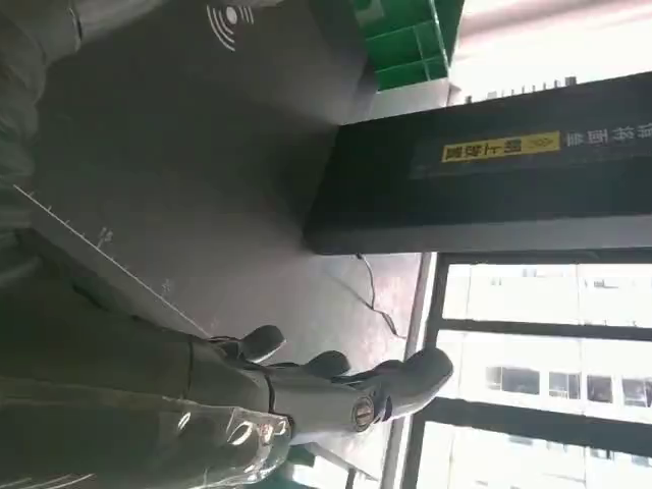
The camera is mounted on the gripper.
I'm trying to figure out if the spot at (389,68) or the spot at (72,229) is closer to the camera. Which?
the spot at (72,229)
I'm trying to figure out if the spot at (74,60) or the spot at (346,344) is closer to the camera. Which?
the spot at (74,60)
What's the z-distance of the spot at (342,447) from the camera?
54.4cm
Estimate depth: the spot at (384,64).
59.2cm
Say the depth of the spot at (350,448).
57.0cm
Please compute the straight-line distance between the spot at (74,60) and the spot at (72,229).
7.9cm
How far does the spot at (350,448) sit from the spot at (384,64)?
51.1cm
